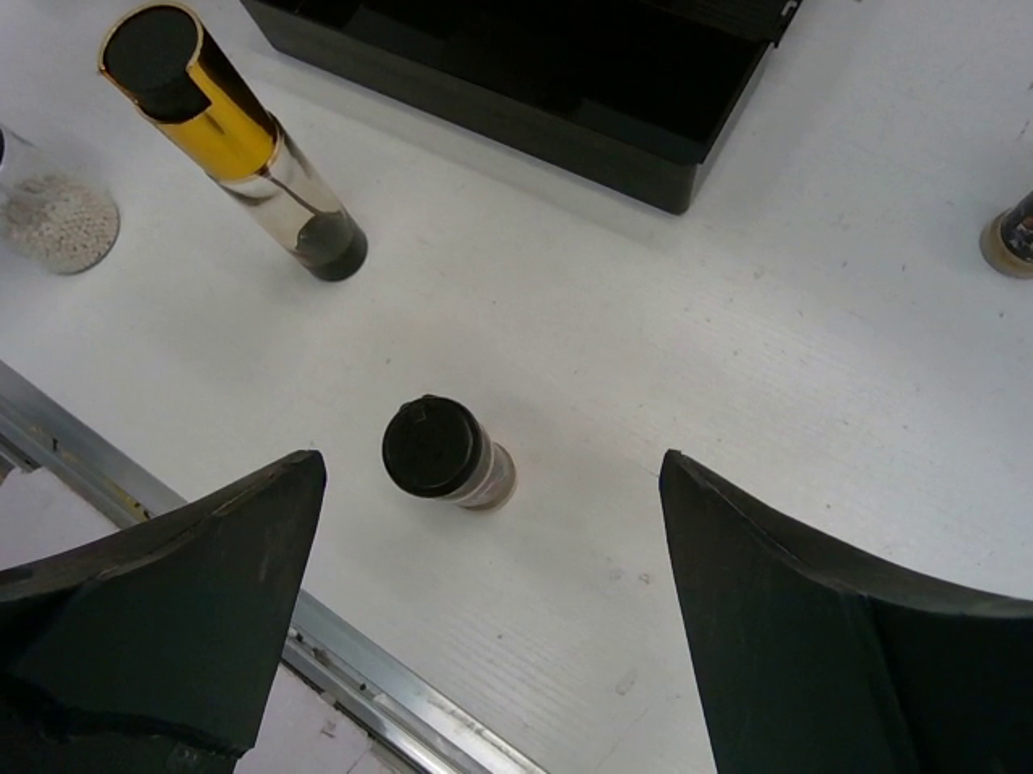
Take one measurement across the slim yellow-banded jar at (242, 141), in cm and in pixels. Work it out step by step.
Real span ≈ 3.8 cm
Opposite edges: (208, 174), (270, 115)
Apparent span = sqrt((270 - 208)^2 + (174 - 115)^2) = 86 px
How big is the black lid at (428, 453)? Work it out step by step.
Real span ≈ 4.0 cm
Opposite edges: (409, 492), (454, 401)
Apparent span = sqrt((454 - 409)^2 + (492 - 401)^2) = 102 px
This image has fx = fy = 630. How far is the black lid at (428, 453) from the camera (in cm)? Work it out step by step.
Depth = focal length * real span / apparent span = 630 * 4.0 / 102 = 24.7 cm
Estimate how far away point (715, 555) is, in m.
0.111
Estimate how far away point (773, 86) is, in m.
0.383
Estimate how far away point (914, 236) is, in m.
0.348
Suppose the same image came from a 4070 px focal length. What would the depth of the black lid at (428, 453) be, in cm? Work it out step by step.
Depth = focal length * real span / apparent span = 4070 * 4.0 / 102 = 159.6 cm
